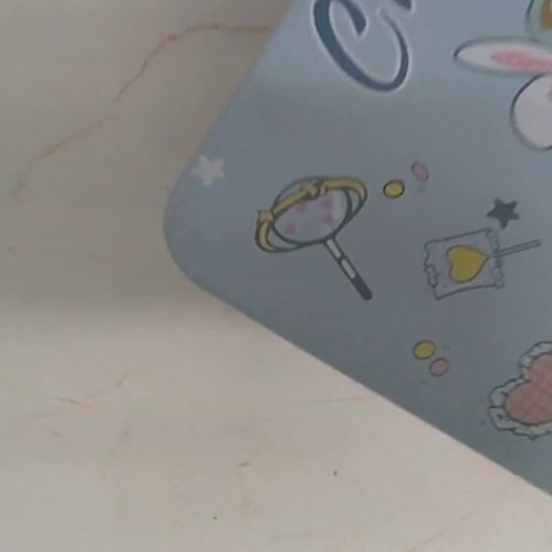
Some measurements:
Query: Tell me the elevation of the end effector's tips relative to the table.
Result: Roughly 10.6 cm
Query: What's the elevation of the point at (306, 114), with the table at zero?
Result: Roughly 7.6 cm
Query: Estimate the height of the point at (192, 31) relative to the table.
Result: Roughly 0.0 cm
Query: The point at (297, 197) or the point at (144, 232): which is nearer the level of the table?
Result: The point at (144, 232)
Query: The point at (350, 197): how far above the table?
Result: Roughly 7.6 cm
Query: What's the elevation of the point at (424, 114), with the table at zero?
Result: Roughly 7.6 cm
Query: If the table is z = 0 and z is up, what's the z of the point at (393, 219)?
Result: Roughly 7.5 cm
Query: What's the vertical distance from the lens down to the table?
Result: Roughly 20.2 cm
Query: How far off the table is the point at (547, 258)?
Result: Roughly 7.5 cm
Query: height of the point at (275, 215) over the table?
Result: Roughly 7.6 cm
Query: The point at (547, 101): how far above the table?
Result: Roughly 7.6 cm
